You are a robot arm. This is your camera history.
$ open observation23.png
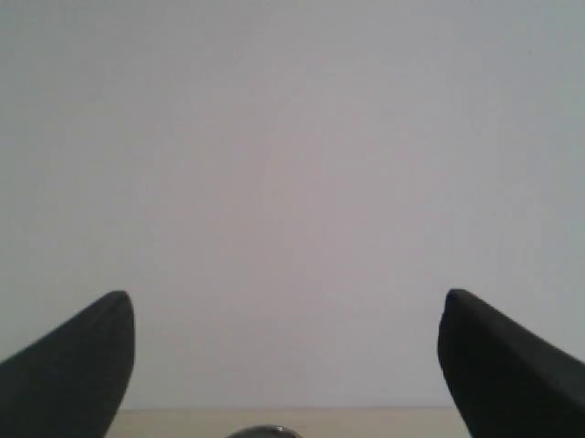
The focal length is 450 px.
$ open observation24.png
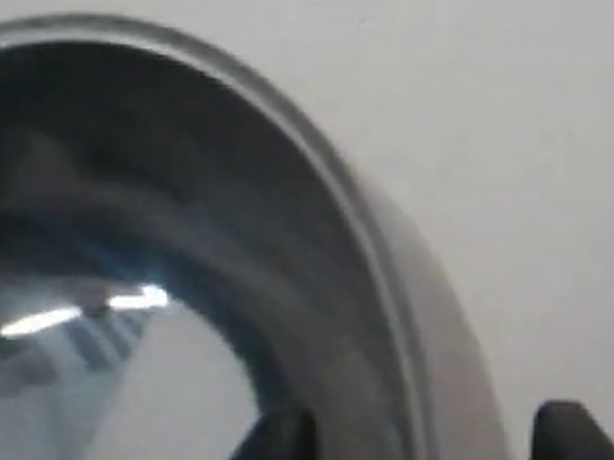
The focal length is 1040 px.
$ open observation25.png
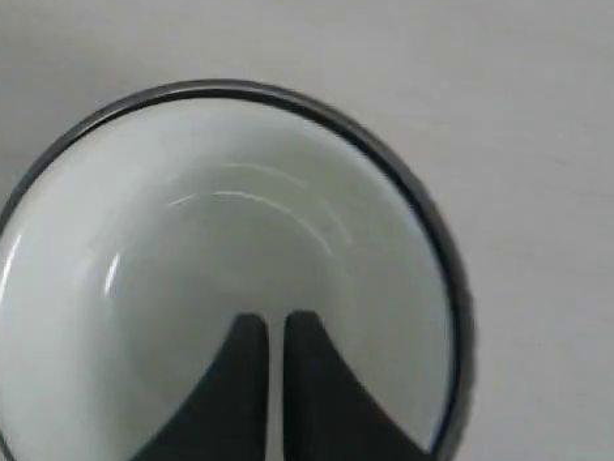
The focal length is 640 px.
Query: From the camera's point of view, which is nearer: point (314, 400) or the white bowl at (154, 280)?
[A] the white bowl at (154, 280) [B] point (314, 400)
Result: B
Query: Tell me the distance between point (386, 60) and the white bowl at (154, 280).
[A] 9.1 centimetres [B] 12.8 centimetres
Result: B
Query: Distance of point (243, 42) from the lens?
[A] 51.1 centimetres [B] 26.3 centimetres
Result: B
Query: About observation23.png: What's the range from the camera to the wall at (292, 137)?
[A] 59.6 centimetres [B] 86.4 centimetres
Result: A
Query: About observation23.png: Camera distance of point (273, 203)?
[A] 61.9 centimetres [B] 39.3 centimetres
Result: A
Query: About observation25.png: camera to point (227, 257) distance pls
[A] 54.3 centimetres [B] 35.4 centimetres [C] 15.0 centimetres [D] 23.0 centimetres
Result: D
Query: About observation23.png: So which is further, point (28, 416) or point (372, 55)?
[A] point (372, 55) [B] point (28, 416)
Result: A
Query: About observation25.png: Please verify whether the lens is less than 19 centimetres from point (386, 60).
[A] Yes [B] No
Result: B
